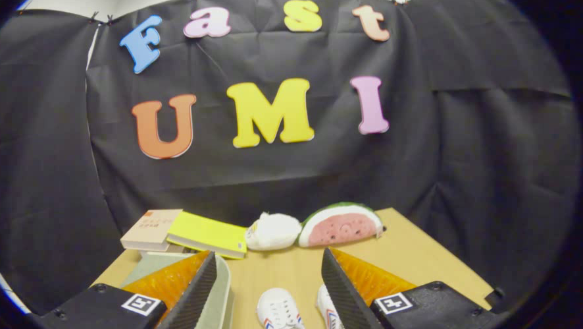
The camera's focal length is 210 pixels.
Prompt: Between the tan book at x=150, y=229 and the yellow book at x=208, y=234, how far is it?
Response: 19.5 centimeters.

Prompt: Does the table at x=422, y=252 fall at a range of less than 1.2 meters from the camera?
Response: Yes.

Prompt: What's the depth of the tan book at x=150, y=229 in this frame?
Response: 52.5 centimeters.

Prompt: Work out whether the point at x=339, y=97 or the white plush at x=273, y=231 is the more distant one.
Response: The point at x=339, y=97.

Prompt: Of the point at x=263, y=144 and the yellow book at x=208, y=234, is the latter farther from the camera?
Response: No.

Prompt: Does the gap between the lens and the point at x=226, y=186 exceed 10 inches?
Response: Yes.

